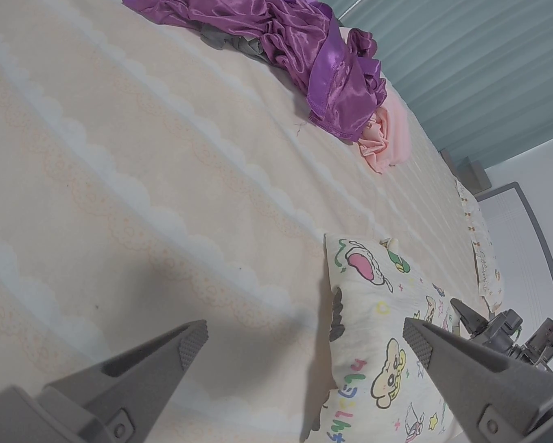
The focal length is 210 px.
- Tell me how far into the scene the spot at 346,356 sits, measured from the camera.
- 11.6 centimeters
- Guess how far the spot at 273,373 is from the lens.
- 12.1 centimeters
- The spot at 167,319 from the spot at 283,53, distance?
- 29.5 centimeters
- Tell me the distance between the camera and the spot at 167,319.
- 10.3 centimeters
- Is the spot at 283,53 more than 35 centimeters from where the picture was taken? Yes or no?
- no
- Is the spot at 139,282 in excess of 20 centimeters from the lens? Yes or no?
- no
